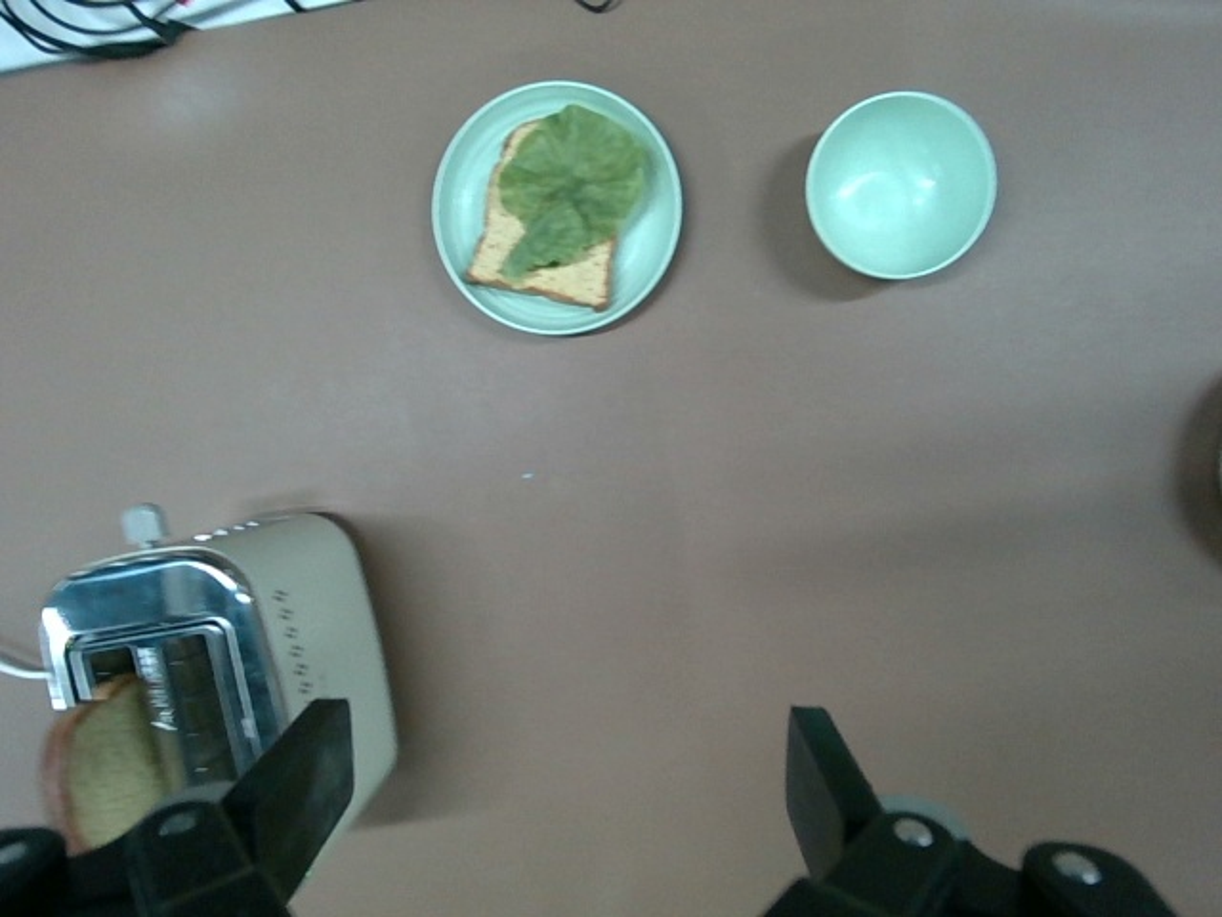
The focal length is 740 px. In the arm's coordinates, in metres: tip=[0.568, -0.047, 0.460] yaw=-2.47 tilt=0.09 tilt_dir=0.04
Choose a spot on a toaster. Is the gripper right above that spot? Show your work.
Toaster: at (239, 621)
Spot straight below the gripper: (644, 519)
Gap right in the picture ~ -0.256 m
Gap up in the picture ~ -0.043 m
Picture right, in the arm's axes = (cos(yaw), sin(yaw)) = (cos(-2.47), sin(-2.47)) = (-0.783, -0.622)
Picture up, in the arm's axes = (-sin(yaw), cos(yaw)) = (0.622, -0.783)
Move = gap right * picture right + gap up * picture up = -0.256 * (-0.783, -0.622) + (-0.043) * (0.622, -0.783) = (0.174, 0.193) m
Target = tip + move = (0.568, -0.047) + (0.174, 0.193) = (0.742, 0.146) m
Distance to move = sqrt(0.174**2 + 0.193**2) = 0.260 m
Lined up (within 0.02 m)? 0.260 >= 0.02, so no
